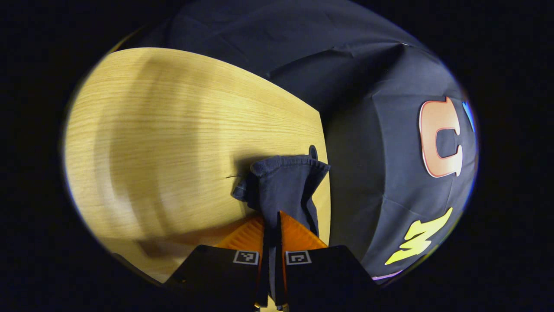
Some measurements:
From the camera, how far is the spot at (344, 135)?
37.7 centimetres
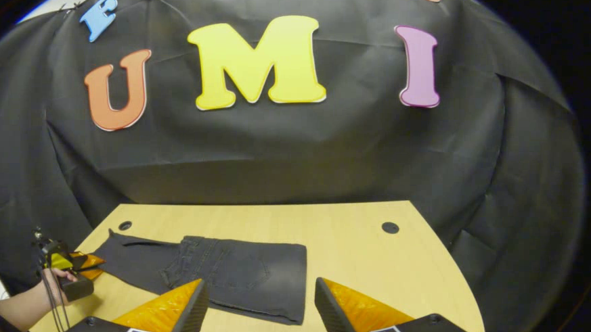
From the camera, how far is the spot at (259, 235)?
56.4 centimetres
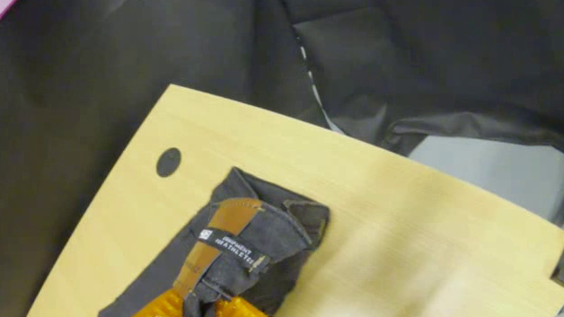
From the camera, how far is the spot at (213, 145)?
42.0 centimetres
